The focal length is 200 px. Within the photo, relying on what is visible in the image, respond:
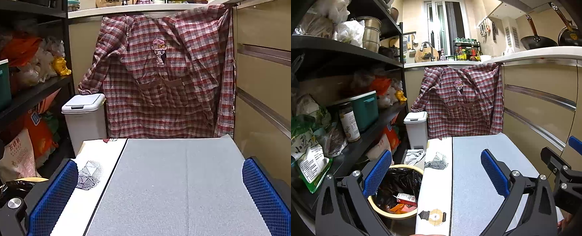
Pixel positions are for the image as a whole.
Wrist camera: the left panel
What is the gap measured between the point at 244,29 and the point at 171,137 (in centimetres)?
74.5

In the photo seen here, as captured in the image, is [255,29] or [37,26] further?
[37,26]

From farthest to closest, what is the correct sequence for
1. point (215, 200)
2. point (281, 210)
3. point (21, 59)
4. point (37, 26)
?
point (37, 26) → point (21, 59) → point (215, 200) → point (281, 210)

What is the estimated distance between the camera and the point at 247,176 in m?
0.106

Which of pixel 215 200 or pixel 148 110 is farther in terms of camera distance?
pixel 148 110

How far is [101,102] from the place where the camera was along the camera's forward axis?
1.071 m

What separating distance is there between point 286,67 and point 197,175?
0.371m

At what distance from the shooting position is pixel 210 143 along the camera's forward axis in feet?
2.141

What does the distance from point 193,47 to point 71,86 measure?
0.748 meters

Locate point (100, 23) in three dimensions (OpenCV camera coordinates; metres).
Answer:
(-0.263, -0.536, 1.053)

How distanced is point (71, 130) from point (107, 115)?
250 mm

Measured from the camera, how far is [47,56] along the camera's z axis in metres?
1.038

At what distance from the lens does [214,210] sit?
39.1 cm

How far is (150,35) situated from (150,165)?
76.2 centimetres

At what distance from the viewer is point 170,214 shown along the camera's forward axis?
397 mm

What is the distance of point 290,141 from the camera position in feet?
1.392

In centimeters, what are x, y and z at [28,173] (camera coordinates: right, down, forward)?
(-47.1, 22.8, 70.3)

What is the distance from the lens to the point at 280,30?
41.7 centimetres

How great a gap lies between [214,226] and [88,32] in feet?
3.658

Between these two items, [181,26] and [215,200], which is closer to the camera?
[215,200]

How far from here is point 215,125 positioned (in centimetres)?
94.9

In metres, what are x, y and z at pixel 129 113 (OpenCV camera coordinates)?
(-0.096, -0.029, 1.236)

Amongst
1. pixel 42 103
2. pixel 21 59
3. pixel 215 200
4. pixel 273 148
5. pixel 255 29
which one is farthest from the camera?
pixel 42 103
